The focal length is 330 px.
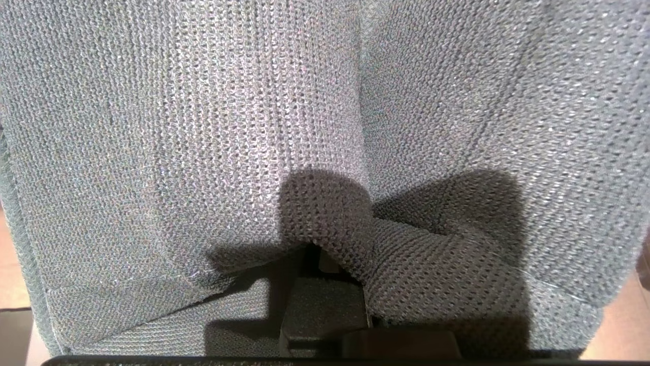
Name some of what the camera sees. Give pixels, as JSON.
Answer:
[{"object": "slippers", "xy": [202, 127]}]

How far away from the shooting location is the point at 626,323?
1.887ft
